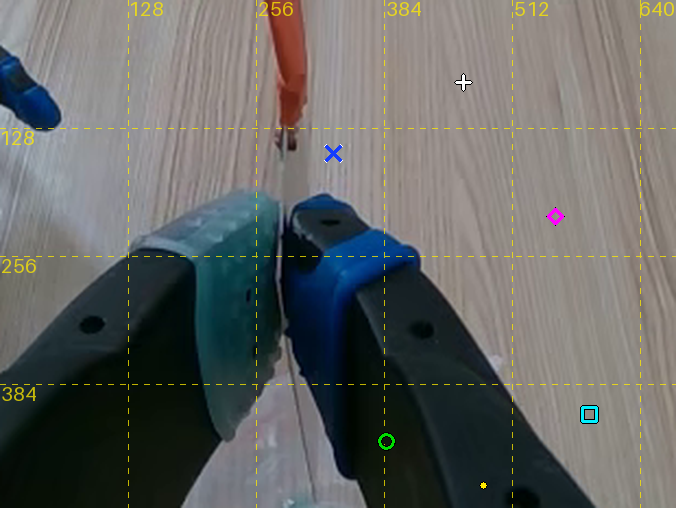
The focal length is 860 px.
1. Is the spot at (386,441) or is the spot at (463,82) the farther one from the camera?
The spot at (463,82).
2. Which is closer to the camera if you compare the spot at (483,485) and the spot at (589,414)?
The spot at (483,485).
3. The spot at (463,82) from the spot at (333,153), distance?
0.094 m.
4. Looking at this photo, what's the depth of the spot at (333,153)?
0.463 m.
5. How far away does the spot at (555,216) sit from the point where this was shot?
0.447 m.
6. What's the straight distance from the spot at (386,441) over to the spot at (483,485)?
0.022 m.
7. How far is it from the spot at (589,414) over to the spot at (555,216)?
0.109 m.
